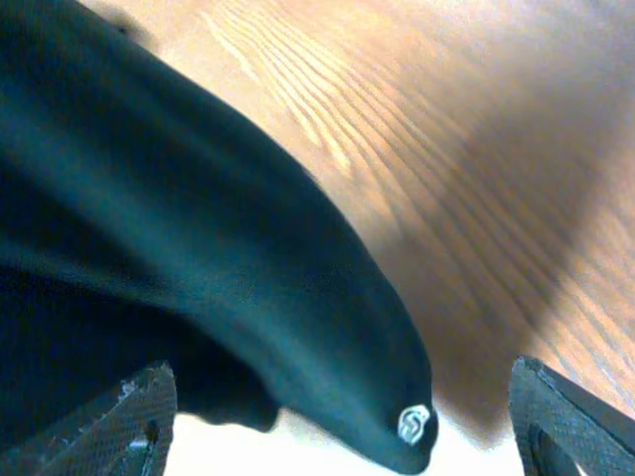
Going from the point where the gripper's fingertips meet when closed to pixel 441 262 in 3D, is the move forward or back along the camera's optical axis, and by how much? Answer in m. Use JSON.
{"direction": "forward", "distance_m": 0.204}

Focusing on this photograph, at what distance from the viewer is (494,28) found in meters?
0.357

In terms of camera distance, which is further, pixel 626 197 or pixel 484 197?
pixel 484 197

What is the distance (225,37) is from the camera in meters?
0.621

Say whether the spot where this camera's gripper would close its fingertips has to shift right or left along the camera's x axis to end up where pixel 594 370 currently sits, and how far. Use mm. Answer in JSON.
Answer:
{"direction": "right", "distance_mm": 145}

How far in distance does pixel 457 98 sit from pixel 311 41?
0.224m

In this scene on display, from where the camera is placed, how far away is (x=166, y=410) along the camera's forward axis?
0.307 feet

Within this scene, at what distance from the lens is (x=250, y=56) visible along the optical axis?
561mm

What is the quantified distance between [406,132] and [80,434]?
0.340 metres

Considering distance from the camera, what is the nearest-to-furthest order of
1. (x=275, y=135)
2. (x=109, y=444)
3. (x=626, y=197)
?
(x=109, y=444), (x=626, y=197), (x=275, y=135)

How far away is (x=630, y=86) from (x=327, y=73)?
0.281 metres

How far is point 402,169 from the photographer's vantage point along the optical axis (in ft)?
1.149

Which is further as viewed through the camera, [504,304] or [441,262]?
[441,262]

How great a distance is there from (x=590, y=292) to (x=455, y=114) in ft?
0.572

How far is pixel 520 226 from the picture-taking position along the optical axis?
0.277m

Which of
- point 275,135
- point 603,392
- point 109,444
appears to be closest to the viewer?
point 109,444

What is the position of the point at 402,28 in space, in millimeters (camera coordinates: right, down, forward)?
(85, -208, 419)

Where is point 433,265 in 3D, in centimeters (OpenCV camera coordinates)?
(8.3, 1.9, 30.1)

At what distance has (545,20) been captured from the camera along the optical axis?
330 millimetres

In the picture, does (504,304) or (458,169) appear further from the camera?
(458,169)

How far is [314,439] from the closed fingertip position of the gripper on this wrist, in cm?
22.9

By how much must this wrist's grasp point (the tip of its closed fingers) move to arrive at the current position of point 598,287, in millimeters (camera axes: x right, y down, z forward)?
(157, -6, 143)

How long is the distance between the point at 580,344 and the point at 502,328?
43mm

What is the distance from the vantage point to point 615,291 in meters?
0.232

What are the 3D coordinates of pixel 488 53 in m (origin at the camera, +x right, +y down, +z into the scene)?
(0.143, -0.154, 0.349)

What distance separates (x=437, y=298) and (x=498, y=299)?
4.0 cm

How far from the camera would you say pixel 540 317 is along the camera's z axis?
24.9 cm
